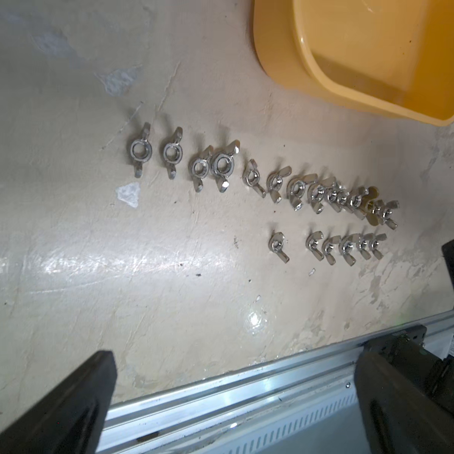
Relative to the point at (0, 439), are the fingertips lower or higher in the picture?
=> higher
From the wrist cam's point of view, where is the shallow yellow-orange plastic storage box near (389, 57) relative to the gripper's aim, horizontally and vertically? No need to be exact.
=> right 17 centimetres and up 11 centimetres
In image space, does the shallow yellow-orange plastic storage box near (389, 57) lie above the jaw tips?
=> yes
